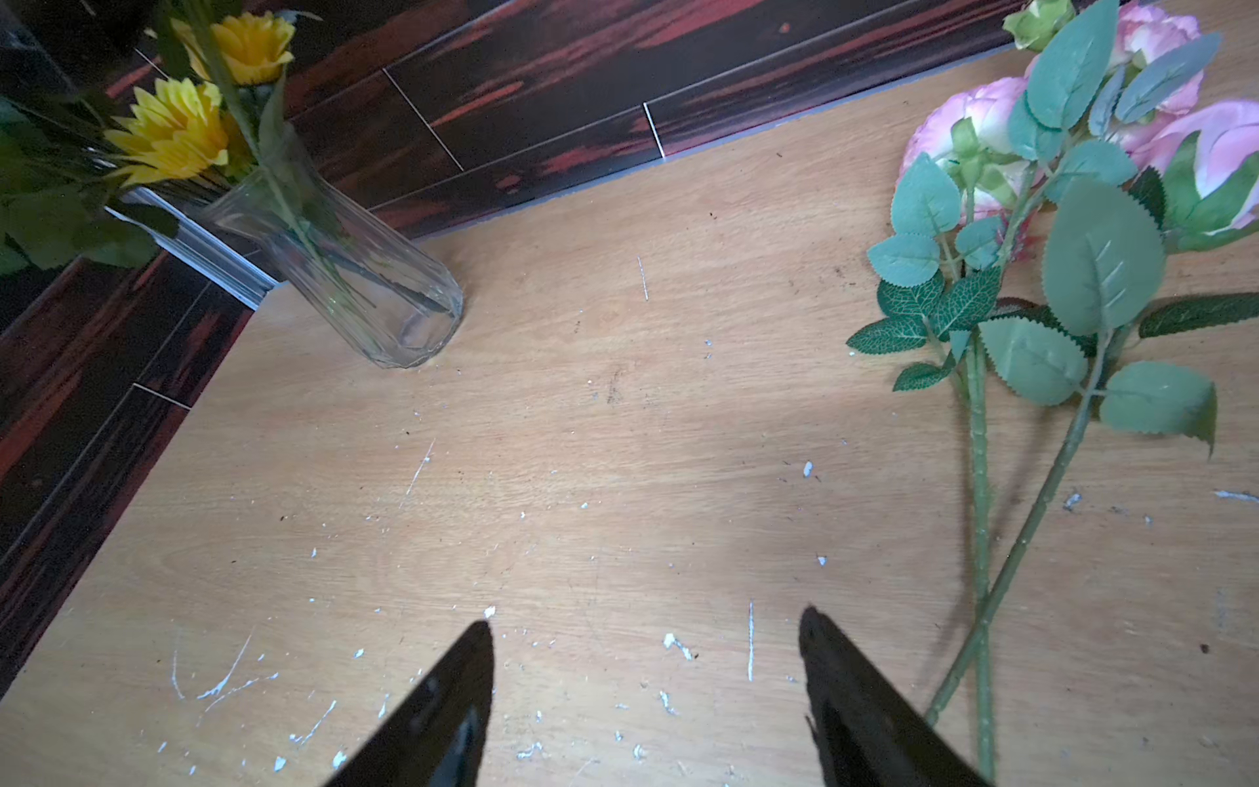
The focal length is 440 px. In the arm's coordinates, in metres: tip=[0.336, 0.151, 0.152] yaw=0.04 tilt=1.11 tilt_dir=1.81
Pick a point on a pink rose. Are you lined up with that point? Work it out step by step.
Pink rose: at (985, 105)
Spot straight below the gripper: (753, 684)
Offset right in the image: about 0.180 m
Offset up in the image: about 0.259 m
Image right, in the arm's axes = (cos(yaw), sin(yaw)) = (cos(0.04), sin(0.04)) = (0.999, 0.040)
Image up, in the arm's axes = (-sin(yaw), cos(yaw)) = (-0.040, 0.999)
Move = offset right * image right + offset up * image up = 0.180 * (0.999, 0.040) + 0.259 * (-0.040, 0.999) = (0.169, 0.266) m
Target = tip + move = (0.336, 0.151) + (0.169, 0.266) = (0.505, 0.417) m
Distance to move = sqrt(0.169^2 + 0.266^2) = 0.315 m
Lined up (within 0.02 m)? 0.315 >= 0.02, so no
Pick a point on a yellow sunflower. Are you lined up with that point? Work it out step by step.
Yellow sunflower: at (172, 140)
Spot straight below the gripper: (753, 684)
Offset right in the image: about -0.281 m
Offset up in the image: about 0.257 m
Image right, in the arm's axes = (cos(yaw), sin(yaw)) = (cos(0.04), sin(0.04)) = (0.999, 0.040)
Image up, in the arm's axes = (-sin(yaw), cos(yaw)) = (-0.040, 0.999)
Move = offset right * image right + offset up * image up = -0.281 * (0.999, 0.040) + 0.257 * (-0.040, 0.999) = (-0.291, 0.246) m
Target = tip + move = (0.336, 0.151) + (-0.291, 0.246) = (0.045, 0.397) m
Distance to move = sqrt((-0.291)^2 + 0.246^2) = 0.381 m
Lined up (within 0.02 m)? 0.381 >= 0.02, so no
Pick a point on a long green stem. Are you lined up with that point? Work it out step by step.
Long green stem: at (977, 637)
Spot straight below the gripper: (753, 684)
Offset right in the image: about 0.095 m
Offset up in the image: about 0.014 m
Image right, in the arm's axes = (cos(yaw), sin(yaw)) = (cos(0.04), sin(0.04)) = (0.999, 0.040)
Image up, in the arm's axes = (-sin(yaw), cos(yaw)) = (-0.040, 0.999)
Move = offset right * image right + offset up * image up = 0.095 * (0.999, 0.040) + 0.014 * (-0.040, 0.999) = (0.094, 0.018) m
Target = tip + move = (0.336, 0.151) + (0.094, 0.018) = (0.430, 0.169) m
Distance to move = sqrt(0.094^2 + 0.018^2) = 0.096 m
Lined up (within 0.02 m)? 0.096 >= 0.02, so no
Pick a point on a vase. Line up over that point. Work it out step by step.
Vase: at (378, 288)
Spot straight below the gripper: (753, 684)
Offset right in the image: about -0.266 m
Offset up in the image: about 0.267 m
Image right, in the arm's axes = (cos(yaw), sin(yaw)) = (cos(0.04), sin(0.04)) = (0.999, 0.040)
Image up, in the arm's axes = (-sin(yaw), cos(yaw)) = (-0.040, 0.999)
Move = offset right * image right + offset up * image up = -0.266 * (0.999, 0.040) + 0.267 * (-0.040, 0.999) = (-0.276, 0.256) m
Target = tip + move = (0.336, 0.151) + (-0.276, 0.256) = (0.060, 0.407) m
Distance to move = sqrt((-0.276)^2 + 0.256^2) = 0.376 m
Lined up before moving (within 0.02 m)? 0.376 >= 0.02, so no
